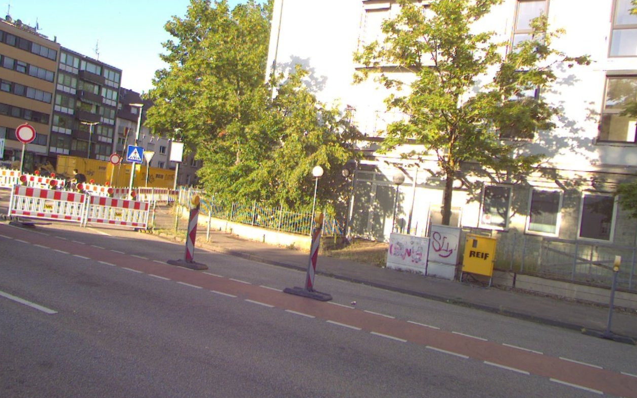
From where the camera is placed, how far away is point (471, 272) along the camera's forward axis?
1335 centimetres

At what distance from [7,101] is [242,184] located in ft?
184

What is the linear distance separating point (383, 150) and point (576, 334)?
9.33 meters

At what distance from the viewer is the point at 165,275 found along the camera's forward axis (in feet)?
29.1

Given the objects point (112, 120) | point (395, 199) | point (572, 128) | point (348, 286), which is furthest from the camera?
point (112, 120)

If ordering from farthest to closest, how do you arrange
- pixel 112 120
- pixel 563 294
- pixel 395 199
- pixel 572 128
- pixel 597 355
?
1. pixel 112 120
2. pixel 395 199
3. pixel 572 128
4. pixel 563 294
5. pixel 597 355

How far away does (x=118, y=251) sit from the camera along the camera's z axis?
11.3 m

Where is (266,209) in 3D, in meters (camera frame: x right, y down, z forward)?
(-1.93, 0.37, 18.34)

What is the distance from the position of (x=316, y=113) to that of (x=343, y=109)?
254 centimetres

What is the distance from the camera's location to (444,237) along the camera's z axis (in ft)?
45.8

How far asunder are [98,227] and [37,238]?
513 centimetres

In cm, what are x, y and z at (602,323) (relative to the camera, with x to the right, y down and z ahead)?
(575, 245, 1079)

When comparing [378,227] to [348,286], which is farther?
[378,227]

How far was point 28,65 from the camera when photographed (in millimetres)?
61669

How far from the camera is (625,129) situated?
2019cm

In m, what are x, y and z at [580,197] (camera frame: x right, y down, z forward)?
(8.82, -0.04, 17.92)

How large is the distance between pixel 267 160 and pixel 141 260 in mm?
9024

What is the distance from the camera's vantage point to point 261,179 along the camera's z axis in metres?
17.8

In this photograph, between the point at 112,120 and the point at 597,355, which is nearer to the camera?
the point at 597,355

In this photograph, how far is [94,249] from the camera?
36.2 feet

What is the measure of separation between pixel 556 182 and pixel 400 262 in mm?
7368

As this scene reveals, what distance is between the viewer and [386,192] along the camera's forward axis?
67.5ft
